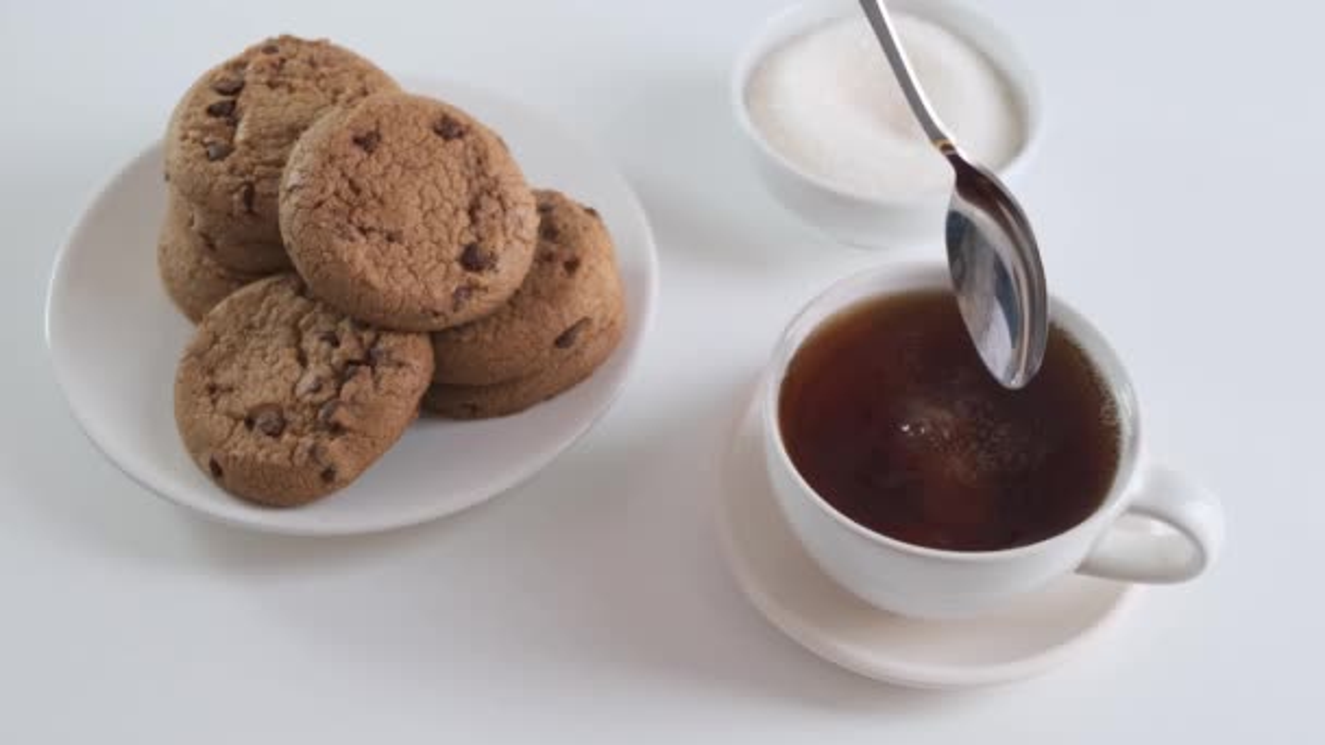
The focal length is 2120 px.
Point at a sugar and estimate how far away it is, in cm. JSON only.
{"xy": [870, 107], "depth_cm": 64.9}
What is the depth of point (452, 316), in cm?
54.3
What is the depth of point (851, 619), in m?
0.528
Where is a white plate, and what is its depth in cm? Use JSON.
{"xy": [430, 460], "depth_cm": 55.6}
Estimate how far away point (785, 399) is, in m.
0.527
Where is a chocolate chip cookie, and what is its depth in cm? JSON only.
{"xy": [408, 214], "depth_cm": 54.6}
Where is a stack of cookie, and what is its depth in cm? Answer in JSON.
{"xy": [362, 273], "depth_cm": 53.6}
